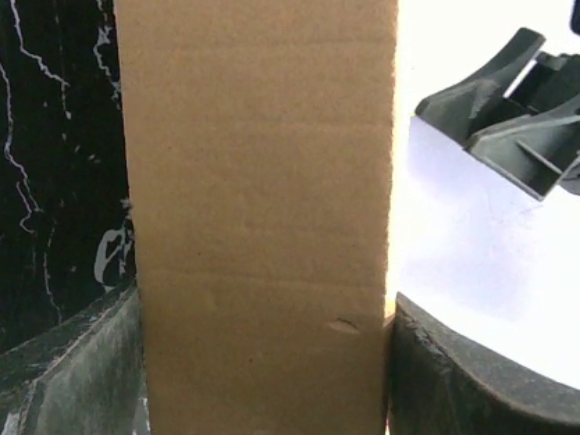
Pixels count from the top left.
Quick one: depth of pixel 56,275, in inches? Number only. 6.8
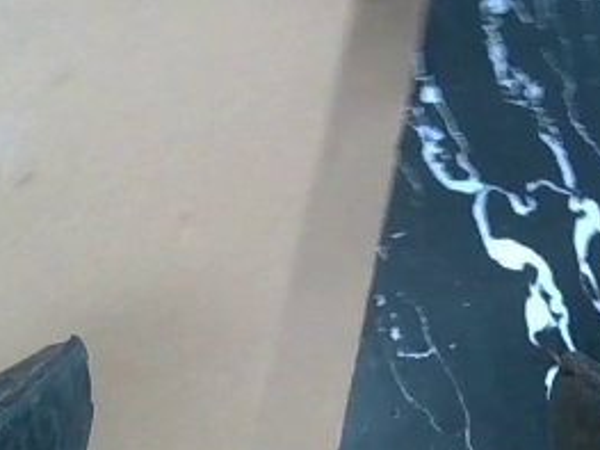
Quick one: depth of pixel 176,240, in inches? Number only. 8.8
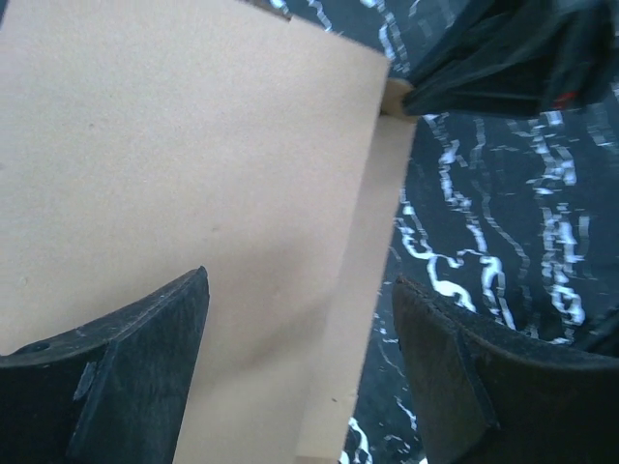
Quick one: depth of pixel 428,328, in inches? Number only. 4.2
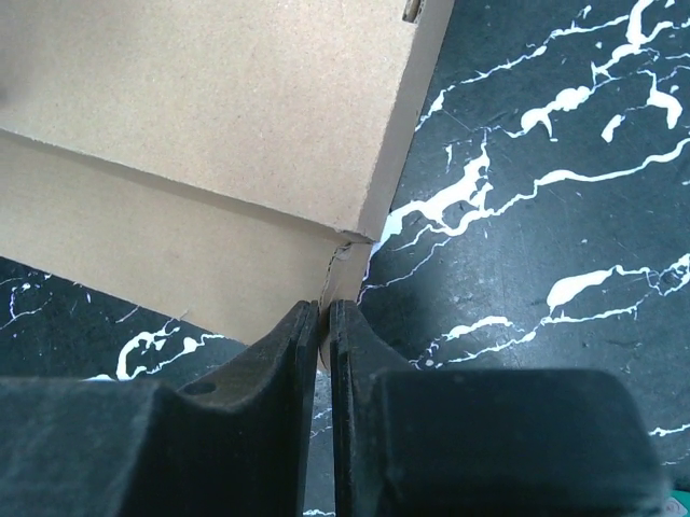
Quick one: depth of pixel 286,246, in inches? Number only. 7.2
